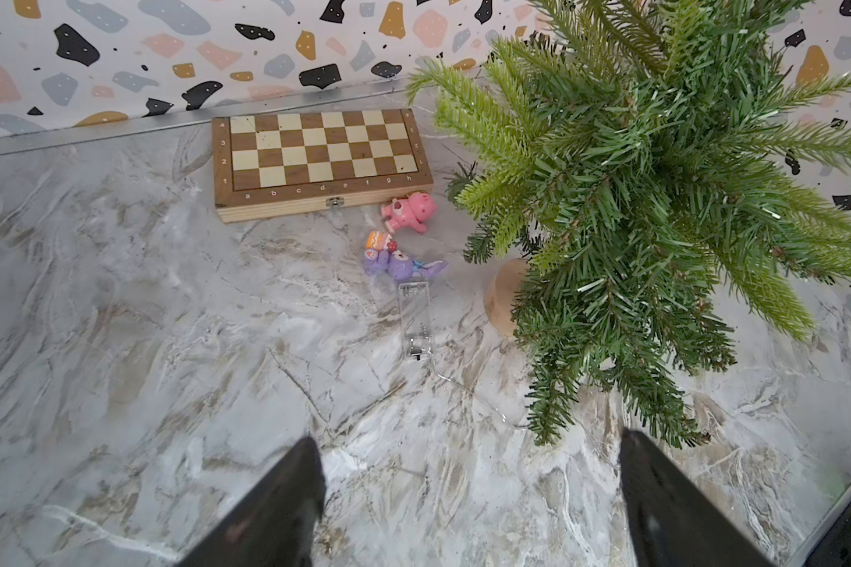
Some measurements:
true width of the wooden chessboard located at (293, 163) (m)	0.121
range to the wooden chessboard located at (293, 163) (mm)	453
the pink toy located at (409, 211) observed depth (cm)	47.2
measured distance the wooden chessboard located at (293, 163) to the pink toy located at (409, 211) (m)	0.142
